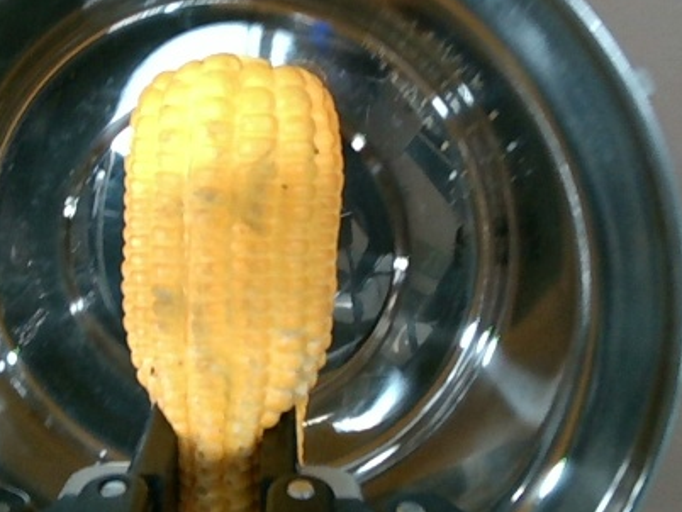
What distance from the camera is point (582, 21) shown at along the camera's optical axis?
15.1 cm

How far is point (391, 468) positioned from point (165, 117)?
161 millimetres

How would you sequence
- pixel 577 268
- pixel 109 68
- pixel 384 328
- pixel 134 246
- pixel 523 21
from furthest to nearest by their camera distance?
pixel 384 328
pixel 109 68
pixel 577 268
pixel 523 21
pixel 134 246

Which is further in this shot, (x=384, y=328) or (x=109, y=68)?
(x=384, y=328)

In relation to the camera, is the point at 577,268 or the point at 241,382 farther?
the point at 577,268

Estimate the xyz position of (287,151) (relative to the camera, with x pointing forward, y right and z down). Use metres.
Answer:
(0.136, -0.011, -0.022)

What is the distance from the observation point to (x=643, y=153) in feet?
0.530

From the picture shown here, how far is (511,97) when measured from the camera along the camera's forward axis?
0.174 meters

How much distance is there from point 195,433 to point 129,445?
13.0 centimetres

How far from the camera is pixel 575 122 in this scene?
6.49 inches

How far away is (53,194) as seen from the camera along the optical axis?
228 millimetres

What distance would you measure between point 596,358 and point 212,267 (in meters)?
0.109

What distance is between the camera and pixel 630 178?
0.542ft

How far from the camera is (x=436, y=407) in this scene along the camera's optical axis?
246mm

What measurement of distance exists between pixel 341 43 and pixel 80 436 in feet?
0.567

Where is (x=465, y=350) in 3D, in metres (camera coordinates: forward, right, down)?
(0.244, 0.044, 0.033)

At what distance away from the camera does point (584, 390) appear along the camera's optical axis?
7.37 inches

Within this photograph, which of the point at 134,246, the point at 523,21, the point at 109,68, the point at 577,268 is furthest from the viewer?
the point at 109,68

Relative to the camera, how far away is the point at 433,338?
25.2cm

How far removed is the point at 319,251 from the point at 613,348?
88 mm

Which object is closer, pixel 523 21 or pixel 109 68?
pixel 523 21

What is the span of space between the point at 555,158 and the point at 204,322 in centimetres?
9.9

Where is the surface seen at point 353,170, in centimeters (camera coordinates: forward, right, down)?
(24.4, 0.4, -3.2)
